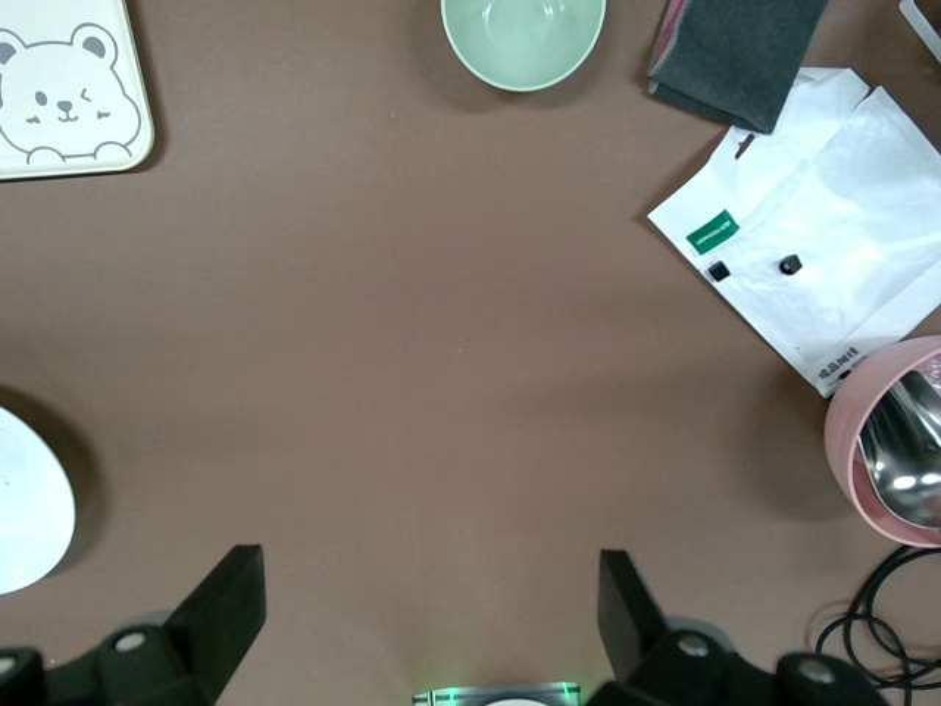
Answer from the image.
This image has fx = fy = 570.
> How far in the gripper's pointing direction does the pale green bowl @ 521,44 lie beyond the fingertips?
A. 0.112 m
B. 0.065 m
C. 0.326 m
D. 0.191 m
C.
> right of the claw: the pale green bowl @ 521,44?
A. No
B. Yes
B.
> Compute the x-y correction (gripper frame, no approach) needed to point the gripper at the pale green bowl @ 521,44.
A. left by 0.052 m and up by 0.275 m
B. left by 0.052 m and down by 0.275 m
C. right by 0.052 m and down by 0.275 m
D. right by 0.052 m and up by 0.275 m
D.
